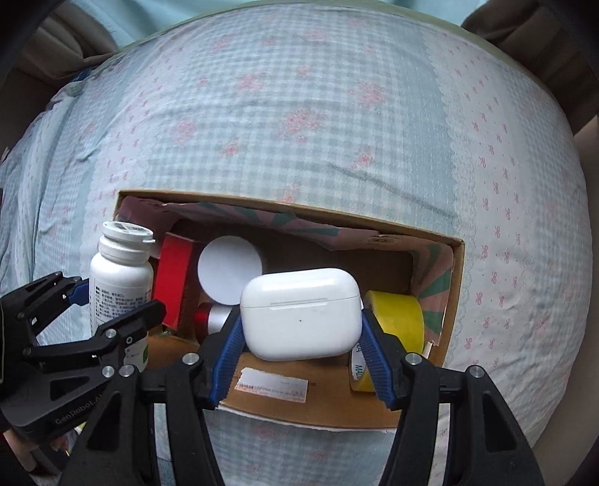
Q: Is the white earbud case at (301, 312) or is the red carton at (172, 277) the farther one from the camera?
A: red carton
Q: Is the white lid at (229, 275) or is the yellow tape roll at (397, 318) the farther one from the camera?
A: white lid
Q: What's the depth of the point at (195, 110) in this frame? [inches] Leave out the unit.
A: 10.2
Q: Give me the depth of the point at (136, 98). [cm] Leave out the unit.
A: 27.8
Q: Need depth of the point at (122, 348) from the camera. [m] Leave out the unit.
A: 0.083
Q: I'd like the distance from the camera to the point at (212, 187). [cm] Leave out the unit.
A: 25.4
